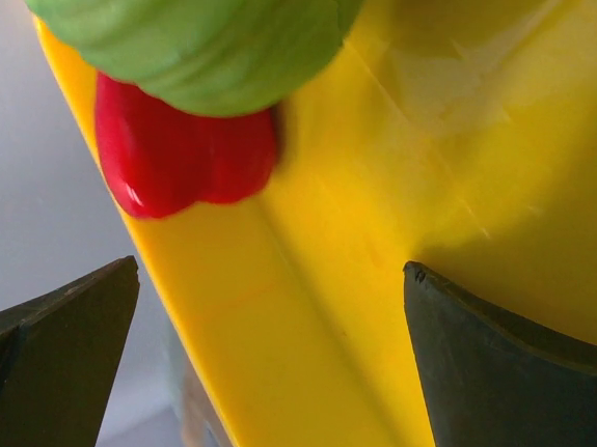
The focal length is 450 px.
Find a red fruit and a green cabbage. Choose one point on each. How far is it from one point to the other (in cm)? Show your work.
Red fruit: at (181, 157), depth ≈ 16.0 cm
Green cabbage: at (201, 17), depth ≈ 7.5 cm
Offset across the image ≈ 2.7 cm
Depth offset = 16.0 − 7.5 = 8.5 cm
Straight-line distance = √(offset across the image² + depth offset²) = √(2.7² + 8.5²) = 8.9 cm
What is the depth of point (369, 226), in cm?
16.2
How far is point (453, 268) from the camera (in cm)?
13.6
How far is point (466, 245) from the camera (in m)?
0.128
